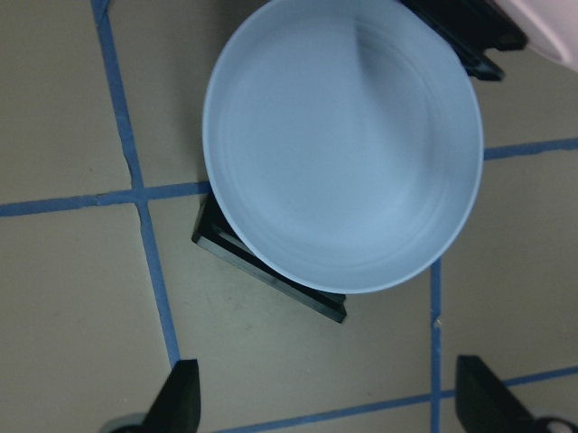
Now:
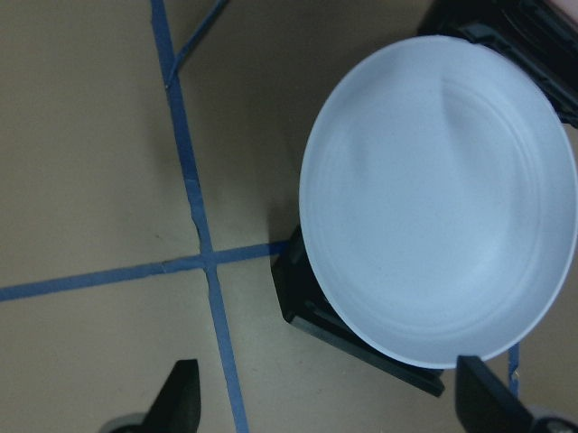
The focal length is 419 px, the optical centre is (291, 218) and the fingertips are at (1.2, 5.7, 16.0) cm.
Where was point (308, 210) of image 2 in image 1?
[215, 141]
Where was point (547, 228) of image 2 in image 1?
[455, 176]
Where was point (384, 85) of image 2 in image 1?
[295, 28]
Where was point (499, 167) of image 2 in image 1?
[412, 116]
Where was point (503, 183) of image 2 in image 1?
[415, 132]
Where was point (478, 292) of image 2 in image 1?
[387, 231]
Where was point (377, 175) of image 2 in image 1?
[290, 116]
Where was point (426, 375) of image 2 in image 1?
[332, 304]
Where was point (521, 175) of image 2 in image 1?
[432, 125]
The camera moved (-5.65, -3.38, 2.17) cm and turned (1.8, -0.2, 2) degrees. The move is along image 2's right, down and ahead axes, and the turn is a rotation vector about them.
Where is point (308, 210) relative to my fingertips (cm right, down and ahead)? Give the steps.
In image 1: (215, 141)
Lens distortion: small
Without the rotation = (215, 141) rotated by (-1.8, 0.2, -2) degrees = (215, 157)
Disparity in x = 215 − 308 = -93 px
Pixels from centre = 215 − 291 = -76 px
Depth = (focal length × move right − pixels from centre × move ahead) / disparity = (419 × (-5.65) − (-76) × 2.17) / (-93) = (-2367.35 − (-164.92)) / (-93) = -2202.43 / (-93) = 23.7 cm
Right of the camera = (x − centre x) × depth / focal length = (308 − 291) × 23.7 / 419 = 1.0 cm
Down from the camera = (y − centre y) × depth / focal length = (210 − 218) × 23.7 / 419 = -0.5 cm
From the fingertips = (right, down, depth) − fingertips = (1.0, -0.5, 23.7) − (1.2, 5.7, 16.0) = (-0.2, -6.2, 7.7) cm
Would the fingertips close on that exact spot? no
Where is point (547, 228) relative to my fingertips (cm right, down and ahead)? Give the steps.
In image 1: (455, 176)
Lens distortion: small
Without the rotation = (455, 176) rotated by (-1.8, 0.2, -2) degrees = (455, 183)
Disparity in x = 455 − 547 = -92 px
Pixels from centre = 455 − 291 = 164 px
Depth = (focal length × move right − pixels from centre × move ahead) / disparity = (419 × (-5.65) − 164 × 2.17) / (-92) = (-2367.35 − 355.88) / (-92) = -2723.23 / (-92) = 29.6 cm
Right of the camera = (x − centre x) × depth / focal length = (547 − 291) × 29.6 / 419 = 18.1 cm
Down from the camera = (y − centre y) × depth / focal length = (228 − 218) × 29.6 / 419 = 0.7 cm
From the fingertips = (right, down, depth) − fingertips = (18.1, 0.7, 29.6) − (1.2, 5.7, 16.0) = (16.9, -5.0, 13.6) cm
Would the fingertips close on that exact spot? no
